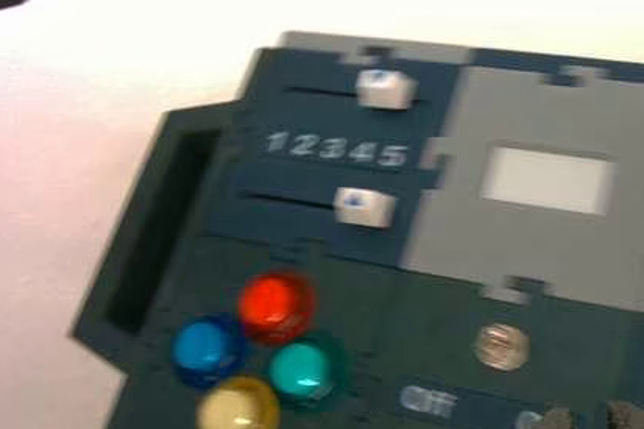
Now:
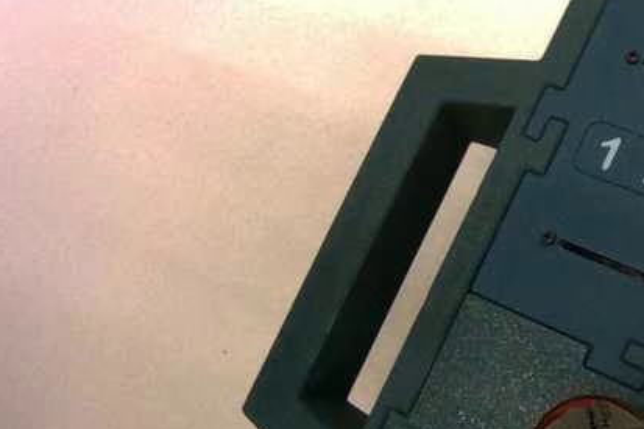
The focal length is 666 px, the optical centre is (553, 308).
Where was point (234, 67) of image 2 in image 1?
[83, 165]
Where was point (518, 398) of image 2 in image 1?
[232, 284]
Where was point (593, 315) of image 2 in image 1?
[272, 229]
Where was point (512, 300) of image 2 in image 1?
[227, 231]
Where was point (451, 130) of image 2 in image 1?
[193, 151]
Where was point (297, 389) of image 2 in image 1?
[103, 312]
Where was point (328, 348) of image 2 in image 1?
[123, 287]
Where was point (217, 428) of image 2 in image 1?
[86, 411]
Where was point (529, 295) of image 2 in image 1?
[236, 227]
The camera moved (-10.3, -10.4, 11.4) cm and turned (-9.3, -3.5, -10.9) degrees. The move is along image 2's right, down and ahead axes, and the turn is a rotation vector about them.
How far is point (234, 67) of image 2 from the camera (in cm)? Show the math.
Same point in image 1: (83, 165)
Lens distortion: small
With the camera's turn undone = (83, 165) rotated by (9.3, 3.5, 10.9) degrees = (162, -31)
Disparity in y = -31 - 67 = -98 px
Pixels from centre = -31 - 308 = -339 px
Depth = (focal length * move down - pixels from centre * move ahead) / disparity = (666 * (-10.4) - (-339) * 11.4) / (-98) = (-6926.4 - (-3864.6)) / (-98) = -3061.8 / (-98) = 31.2 cm
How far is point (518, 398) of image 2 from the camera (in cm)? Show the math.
Same point in image 1: (232, 284)
Lens distortion: small
With the camera's turn undone = (232, 284) rotated by (9.3, 3.5, 10.9) degrees = (293, 120)
Disparity in y = 120 - 398 = -278 px
Pixels from centre = 120 - 308 = -188 px
Depth = (focal length * move down - pixels from centre * move ahead) / disparity = (666 * (-10.4) - (-188) * 11.4) / (-278) = (-6926.4 - (-2143.2)) / (-278) = -4783.2 / (-278) = 17.2 cm
